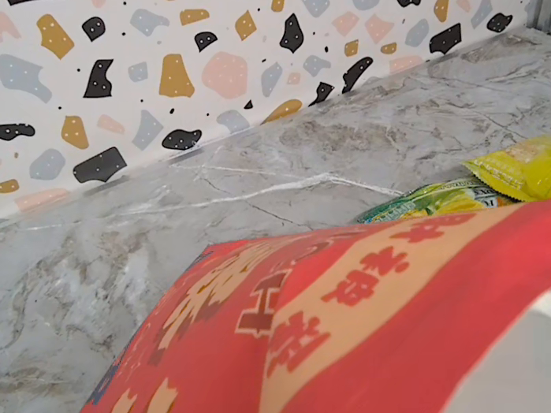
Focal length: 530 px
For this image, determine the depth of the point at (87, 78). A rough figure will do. Around 21 inches.
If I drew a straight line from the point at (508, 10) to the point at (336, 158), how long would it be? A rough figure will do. Around 16 inches.
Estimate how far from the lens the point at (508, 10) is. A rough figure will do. Around 30 inches.
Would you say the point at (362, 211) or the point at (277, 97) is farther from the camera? The point at (277, 97).
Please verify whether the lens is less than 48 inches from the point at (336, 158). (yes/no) Yes.
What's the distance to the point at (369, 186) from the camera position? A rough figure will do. Around 21 inches.
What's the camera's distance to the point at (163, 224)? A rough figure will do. Around 20 inches.
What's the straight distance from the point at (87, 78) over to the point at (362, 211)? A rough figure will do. Around 12 inches.
